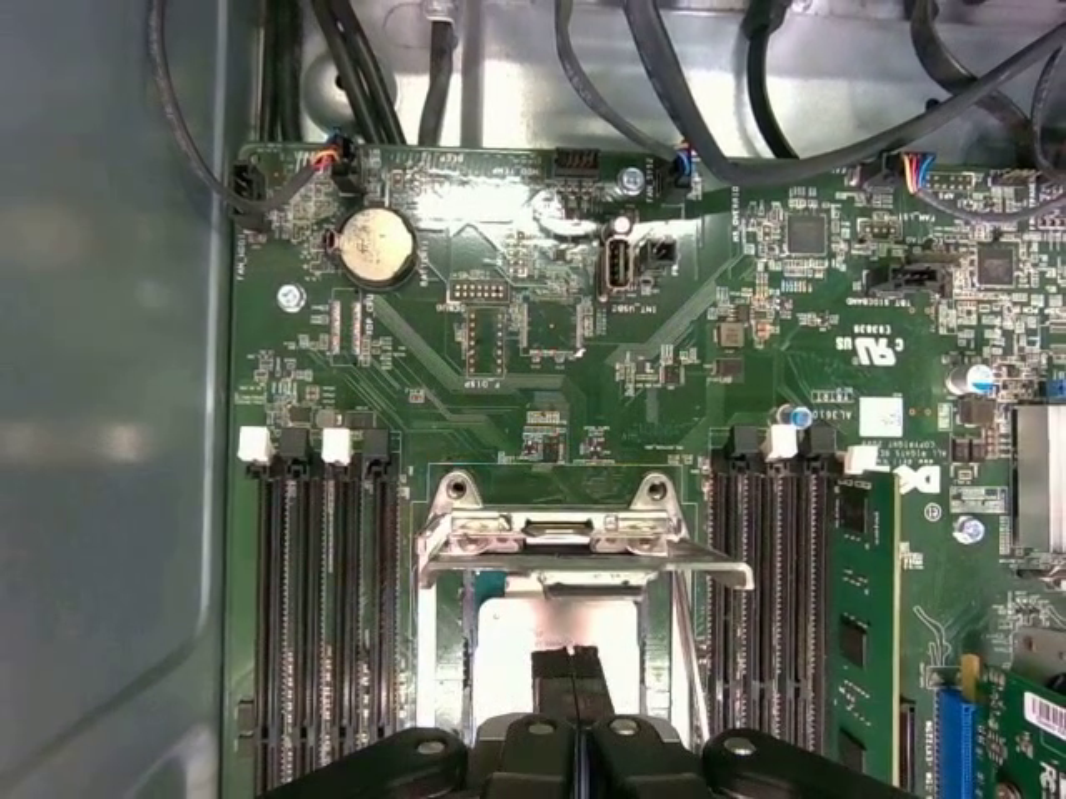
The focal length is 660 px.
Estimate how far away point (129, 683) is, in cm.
13.7
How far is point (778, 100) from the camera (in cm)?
20.5
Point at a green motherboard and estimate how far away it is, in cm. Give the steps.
Position in the image: (597, 320)
Edges: (232, 472), (1013, 472)
Size in pixels = 1013 - 232 = 781 px
Physical size ≈ 22.3 cm
Depth = focal length × physical size / size in pixels = 660 × 22.3 / 781 = 18.8 cm
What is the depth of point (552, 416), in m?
0.185
